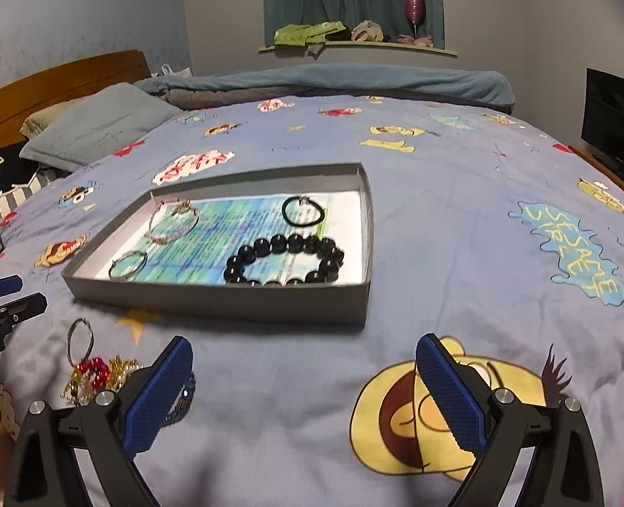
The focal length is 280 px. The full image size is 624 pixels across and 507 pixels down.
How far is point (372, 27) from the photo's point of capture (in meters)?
1.77

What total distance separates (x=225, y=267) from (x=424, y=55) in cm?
237.1

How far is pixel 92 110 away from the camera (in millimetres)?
741

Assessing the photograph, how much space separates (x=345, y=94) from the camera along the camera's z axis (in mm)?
1047

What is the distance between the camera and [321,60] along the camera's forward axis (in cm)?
186.1

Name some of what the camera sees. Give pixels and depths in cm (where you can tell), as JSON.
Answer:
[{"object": "shallow gray box", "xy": [224, 303], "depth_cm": 17.0}, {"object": "black bead bracelet", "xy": [287, 258]}, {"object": "thin black band", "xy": [304, 212]}, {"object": "cartoon-print bedspread", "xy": [464, 201], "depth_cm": 28.4}]

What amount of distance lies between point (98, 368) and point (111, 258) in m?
0.15

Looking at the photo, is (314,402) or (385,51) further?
(385,51)

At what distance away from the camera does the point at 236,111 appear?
91.4cm

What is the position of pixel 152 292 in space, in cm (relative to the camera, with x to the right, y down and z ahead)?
(-11.3, 2.7, 17.4)

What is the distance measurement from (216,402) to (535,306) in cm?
23.8

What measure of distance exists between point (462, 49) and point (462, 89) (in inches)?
51.19

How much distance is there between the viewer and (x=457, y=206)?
27.7 cm

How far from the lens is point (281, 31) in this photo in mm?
1731

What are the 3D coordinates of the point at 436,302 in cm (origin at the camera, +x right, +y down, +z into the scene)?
(8.4, 3.2, 17.2)

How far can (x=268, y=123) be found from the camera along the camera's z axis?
0.70 metres

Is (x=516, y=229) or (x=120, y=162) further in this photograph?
(x=120, y=162)

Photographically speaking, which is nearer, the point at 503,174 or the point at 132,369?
the point at 132,369
